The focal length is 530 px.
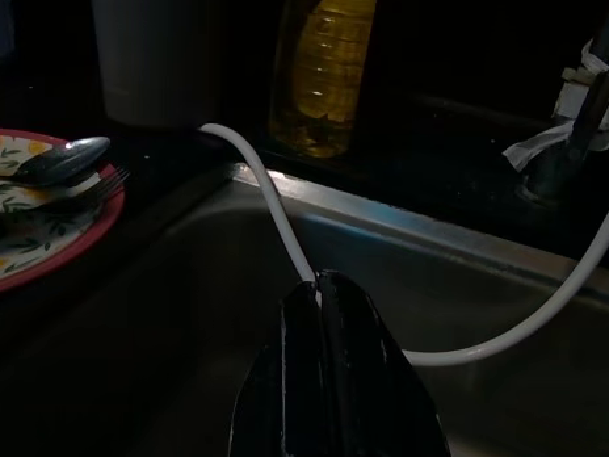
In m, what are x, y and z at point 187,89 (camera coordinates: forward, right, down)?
(0.456, -0.103, -0.121)

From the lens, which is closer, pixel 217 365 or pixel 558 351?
pixel 558 351

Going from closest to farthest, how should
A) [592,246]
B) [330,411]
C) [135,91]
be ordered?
1. [330,411]
2. [592,246]
3. [135,91]

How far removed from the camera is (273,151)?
47.2 centimetres

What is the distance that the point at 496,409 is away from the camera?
0.450 metres

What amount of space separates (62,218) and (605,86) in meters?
0.345

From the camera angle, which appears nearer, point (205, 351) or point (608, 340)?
point (608, 340)

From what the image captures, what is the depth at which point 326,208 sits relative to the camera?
0.448 metres

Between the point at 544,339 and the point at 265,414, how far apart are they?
39.0 centimetres

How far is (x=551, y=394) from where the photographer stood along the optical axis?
428 mm

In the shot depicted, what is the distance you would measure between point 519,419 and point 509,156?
217 millimetres

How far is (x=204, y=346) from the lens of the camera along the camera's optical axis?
0.475m

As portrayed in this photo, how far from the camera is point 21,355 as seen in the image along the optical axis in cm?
28.5

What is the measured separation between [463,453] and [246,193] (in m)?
0.291

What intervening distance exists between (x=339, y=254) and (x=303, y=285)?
0.347 metres

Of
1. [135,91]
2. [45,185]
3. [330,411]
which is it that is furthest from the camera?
[135,91]

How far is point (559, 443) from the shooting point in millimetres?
442

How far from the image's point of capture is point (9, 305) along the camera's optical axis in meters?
0.282

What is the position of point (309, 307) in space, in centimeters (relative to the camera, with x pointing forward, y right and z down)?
(9.3, 0.1, 1.4)

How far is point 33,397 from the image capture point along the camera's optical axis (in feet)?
0.978

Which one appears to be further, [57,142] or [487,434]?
[487,434]

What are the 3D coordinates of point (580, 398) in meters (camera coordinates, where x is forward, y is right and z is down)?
(0.422, 0.210, 0.130)

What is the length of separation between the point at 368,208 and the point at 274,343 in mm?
361
